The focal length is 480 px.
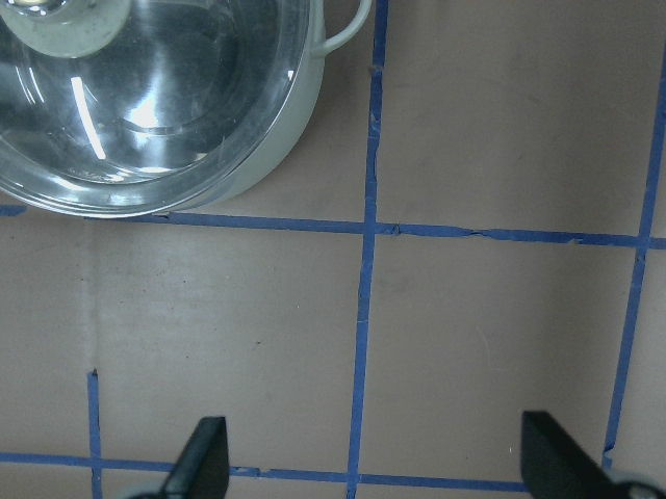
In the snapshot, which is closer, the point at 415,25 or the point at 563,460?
the point at 563,460

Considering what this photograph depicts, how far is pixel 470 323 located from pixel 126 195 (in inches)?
11.76

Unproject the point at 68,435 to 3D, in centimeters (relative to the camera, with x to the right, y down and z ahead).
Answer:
(-25.1, 17.5, 45.3)

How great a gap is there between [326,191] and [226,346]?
0.166 m

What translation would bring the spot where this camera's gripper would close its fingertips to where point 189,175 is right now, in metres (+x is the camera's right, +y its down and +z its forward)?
(-0.098, -0.102, 0.127)

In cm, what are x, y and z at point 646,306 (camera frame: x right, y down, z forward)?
(27.4, 5.0, 42.4)

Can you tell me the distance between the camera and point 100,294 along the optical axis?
43.0 centimetres

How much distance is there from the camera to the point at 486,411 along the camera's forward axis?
44.2 cm

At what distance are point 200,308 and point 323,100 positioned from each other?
209 mm

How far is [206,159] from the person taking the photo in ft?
0.945

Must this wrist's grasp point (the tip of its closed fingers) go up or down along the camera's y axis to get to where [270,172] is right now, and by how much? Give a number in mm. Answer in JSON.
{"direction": "up", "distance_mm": 118}

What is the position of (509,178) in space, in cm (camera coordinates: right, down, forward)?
(14.7, -6.0, 40.7)

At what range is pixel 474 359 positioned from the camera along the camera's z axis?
1.425 ft

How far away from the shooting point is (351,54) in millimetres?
393

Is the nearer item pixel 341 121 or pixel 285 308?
pixel 341 121

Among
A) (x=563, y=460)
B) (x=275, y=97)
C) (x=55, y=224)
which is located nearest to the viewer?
(x=563, y=460)

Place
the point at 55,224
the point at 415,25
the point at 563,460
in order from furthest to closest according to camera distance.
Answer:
the point at 55,224
the point at 415,25
the point at 563,460

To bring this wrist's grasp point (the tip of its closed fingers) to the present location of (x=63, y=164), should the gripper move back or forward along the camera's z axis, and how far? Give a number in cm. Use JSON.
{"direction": "forward", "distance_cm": 14.3}

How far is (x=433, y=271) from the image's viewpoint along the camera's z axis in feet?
1.384

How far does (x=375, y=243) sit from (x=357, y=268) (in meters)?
0.027

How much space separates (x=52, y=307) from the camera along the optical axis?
433mm

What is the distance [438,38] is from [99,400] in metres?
0.436

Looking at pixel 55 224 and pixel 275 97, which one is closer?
pixel 275 97

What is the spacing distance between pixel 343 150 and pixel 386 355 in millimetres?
185

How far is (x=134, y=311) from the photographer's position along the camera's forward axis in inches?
17.00

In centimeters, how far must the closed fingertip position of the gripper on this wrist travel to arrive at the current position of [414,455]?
32.6

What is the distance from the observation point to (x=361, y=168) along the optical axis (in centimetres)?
40.8
